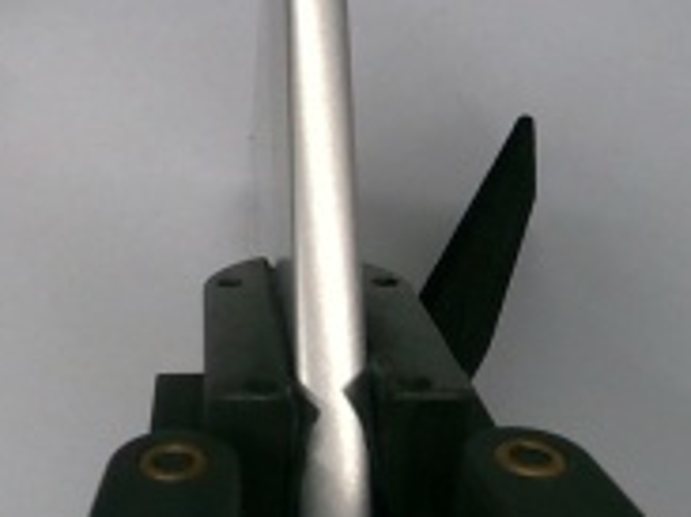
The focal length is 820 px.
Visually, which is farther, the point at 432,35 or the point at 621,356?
the point at 432,35

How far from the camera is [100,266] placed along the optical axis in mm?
248

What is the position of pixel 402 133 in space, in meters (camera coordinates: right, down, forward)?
(0.016, -0.037, 0.252)

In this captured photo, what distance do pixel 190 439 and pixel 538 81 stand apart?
20.7 centimetres

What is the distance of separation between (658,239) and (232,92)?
132mm

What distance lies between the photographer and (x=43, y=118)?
0.261m

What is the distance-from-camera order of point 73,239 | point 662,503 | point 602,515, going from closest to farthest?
point 602,515
point 662,503
point 73,239

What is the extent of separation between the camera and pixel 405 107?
255 millimetres

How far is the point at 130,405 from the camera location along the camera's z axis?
0.774ft

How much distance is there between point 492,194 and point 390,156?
3.2 centimetres

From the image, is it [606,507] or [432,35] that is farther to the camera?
[432,35]

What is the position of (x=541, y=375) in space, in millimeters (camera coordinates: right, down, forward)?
(52, 32, 233)

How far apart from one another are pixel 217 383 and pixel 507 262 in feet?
0.565

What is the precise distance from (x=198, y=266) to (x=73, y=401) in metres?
0.056

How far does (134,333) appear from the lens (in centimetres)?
24.2

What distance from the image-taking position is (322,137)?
0.089 m

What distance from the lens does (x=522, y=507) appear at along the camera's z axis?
6.8 centimetres

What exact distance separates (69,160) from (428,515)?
209 millimetres

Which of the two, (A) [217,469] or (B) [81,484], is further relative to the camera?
(B) [81,484]

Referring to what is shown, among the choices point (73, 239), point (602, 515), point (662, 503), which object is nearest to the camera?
point (602, 515)

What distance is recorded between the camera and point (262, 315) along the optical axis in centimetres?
9.5

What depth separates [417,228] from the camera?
0.802ft

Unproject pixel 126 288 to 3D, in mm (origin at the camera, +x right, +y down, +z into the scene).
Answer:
(-67, 9, 245)
